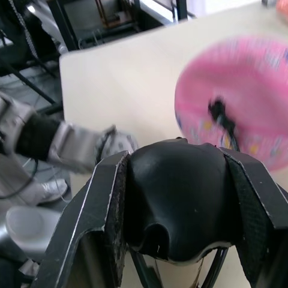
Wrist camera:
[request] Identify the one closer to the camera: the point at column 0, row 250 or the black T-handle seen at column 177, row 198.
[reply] Going with the black T-handle seen at column 177, row 198.
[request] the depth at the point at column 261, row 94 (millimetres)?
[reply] The depth is 235 mm.
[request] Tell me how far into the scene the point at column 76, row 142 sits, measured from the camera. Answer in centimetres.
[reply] It's 31.2 cm away.
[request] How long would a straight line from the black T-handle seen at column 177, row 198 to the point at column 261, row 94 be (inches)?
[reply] roughly 8.3 in
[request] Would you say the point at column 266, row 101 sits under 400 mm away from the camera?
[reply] Yes
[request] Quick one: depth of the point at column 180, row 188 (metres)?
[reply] Roughly 0.071 m.
